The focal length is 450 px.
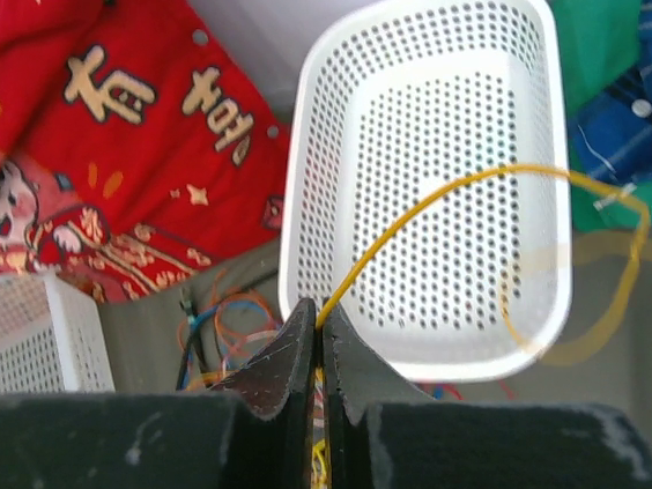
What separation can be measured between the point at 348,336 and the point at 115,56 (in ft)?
1.170

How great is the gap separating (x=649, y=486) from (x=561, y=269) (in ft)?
1.075

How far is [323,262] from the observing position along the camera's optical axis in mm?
468

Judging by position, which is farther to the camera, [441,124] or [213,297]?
[213,297]

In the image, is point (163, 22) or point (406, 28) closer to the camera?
point (163, 22)

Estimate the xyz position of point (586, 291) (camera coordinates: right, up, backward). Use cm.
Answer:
(24.6, -4.5, -42.0)

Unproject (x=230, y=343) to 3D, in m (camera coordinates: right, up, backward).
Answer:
(-0.108, -0.113, -0.516)

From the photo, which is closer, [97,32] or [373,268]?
[97,32]

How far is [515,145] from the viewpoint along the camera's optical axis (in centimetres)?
44.2

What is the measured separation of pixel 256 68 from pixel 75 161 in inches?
9.84

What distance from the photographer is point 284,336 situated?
106mm

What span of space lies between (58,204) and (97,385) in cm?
20.9

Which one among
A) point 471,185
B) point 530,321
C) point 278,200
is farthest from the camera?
point 278,200

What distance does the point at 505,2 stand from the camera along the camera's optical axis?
0.410m

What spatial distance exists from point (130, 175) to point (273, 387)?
0.382 m

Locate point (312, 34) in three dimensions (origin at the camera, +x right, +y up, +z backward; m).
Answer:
(-0.015, 0.234, -0.503)

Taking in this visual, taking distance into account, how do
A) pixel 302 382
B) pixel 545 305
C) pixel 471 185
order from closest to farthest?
pixel 302 382
pixel 545 305
pixel 471 185

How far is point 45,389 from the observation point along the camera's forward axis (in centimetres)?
57.5

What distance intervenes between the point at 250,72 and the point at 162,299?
0.302m

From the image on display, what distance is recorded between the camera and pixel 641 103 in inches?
13.84

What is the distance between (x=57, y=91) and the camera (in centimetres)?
37.3

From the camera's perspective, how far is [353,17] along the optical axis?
0.465 m

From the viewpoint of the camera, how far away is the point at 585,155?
0.360 metres
